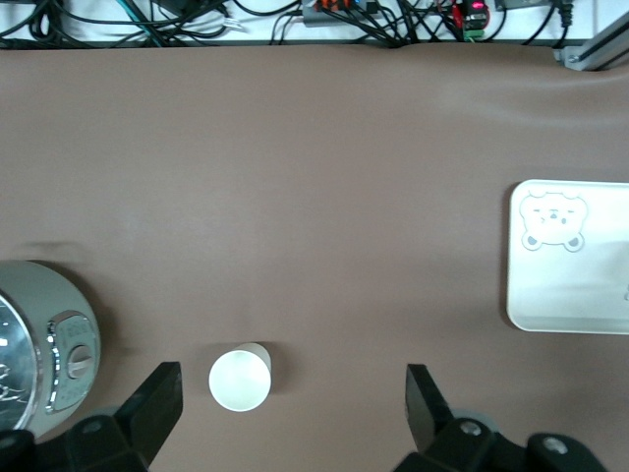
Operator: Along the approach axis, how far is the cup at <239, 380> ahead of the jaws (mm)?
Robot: The cup at <239, 380> is 305 mm ahead.
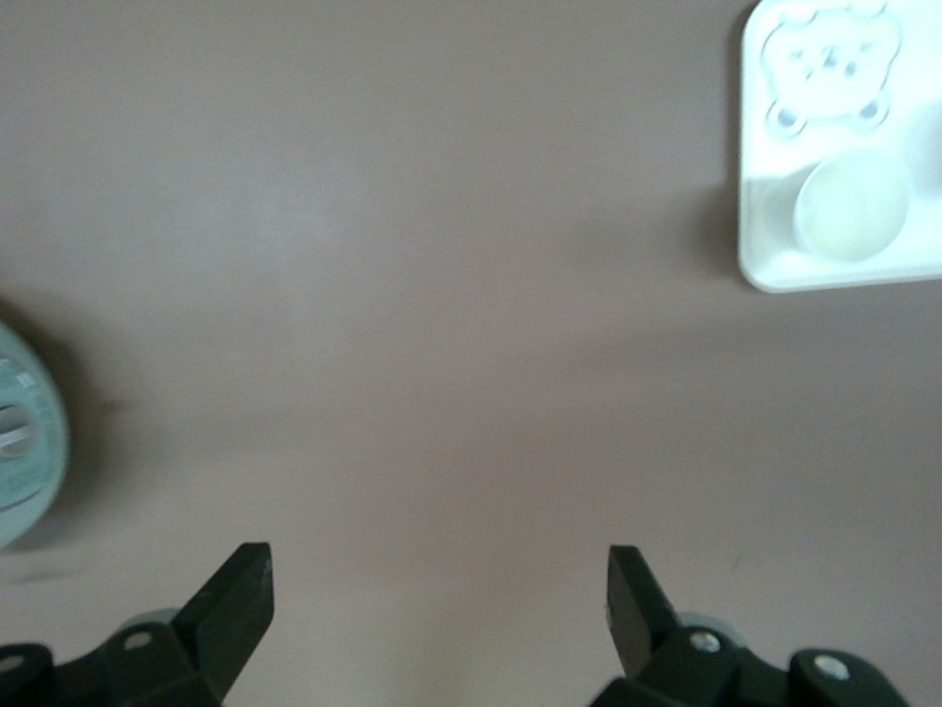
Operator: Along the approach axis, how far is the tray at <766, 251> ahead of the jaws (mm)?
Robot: The tray at <766, 251> is 308 mm ahead.
